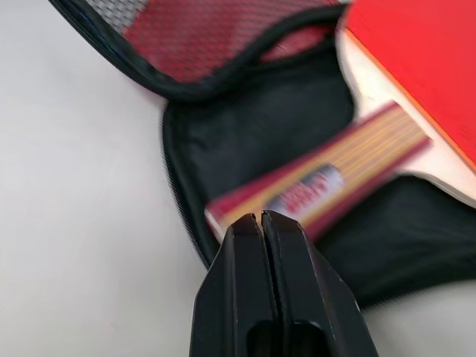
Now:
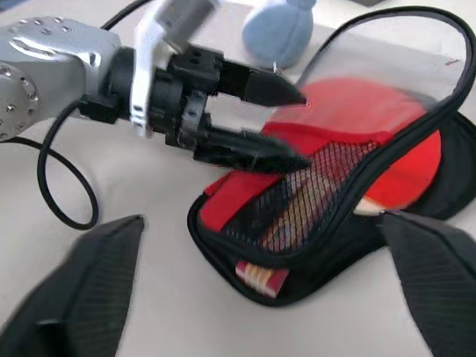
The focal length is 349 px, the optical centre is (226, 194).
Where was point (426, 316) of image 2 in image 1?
on the gripper
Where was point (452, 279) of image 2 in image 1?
on the gripper
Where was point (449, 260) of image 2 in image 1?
on the gripper
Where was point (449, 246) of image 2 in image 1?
on the gripper
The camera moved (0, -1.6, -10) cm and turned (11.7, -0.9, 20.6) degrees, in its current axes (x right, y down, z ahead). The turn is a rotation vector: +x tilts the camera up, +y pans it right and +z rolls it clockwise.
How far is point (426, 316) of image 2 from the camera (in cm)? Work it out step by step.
In image 1: it moves with the camera, so can't triangulate
Depth ~ 8.1 cm
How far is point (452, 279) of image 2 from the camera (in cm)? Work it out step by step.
In image 1: it moves with the camera, so can't triangulate
Depth ~ 7.0 cm
